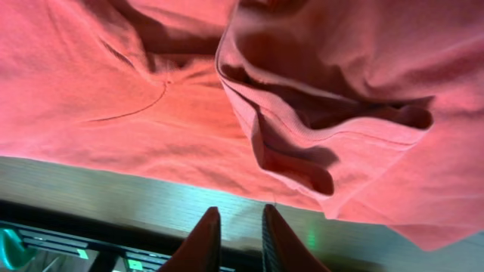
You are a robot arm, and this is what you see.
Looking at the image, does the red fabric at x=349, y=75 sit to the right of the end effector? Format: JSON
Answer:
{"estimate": true}
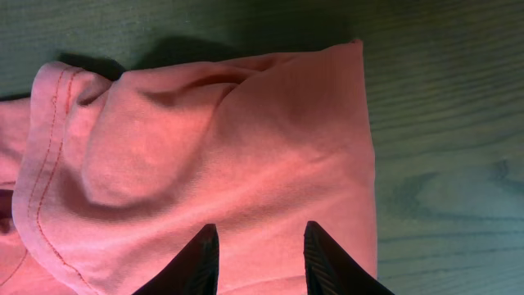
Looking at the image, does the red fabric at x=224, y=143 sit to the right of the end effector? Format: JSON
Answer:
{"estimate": false}
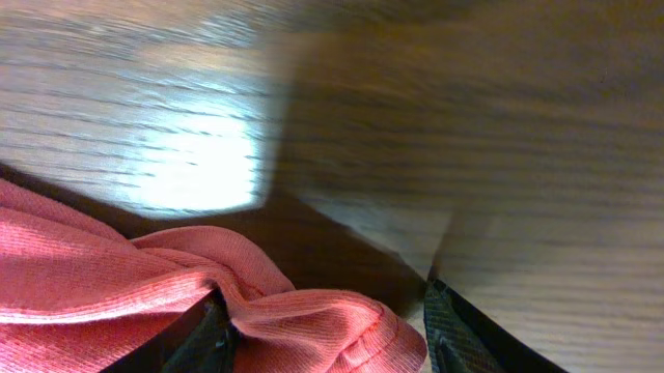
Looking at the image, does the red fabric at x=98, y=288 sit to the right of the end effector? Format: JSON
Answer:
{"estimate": false}
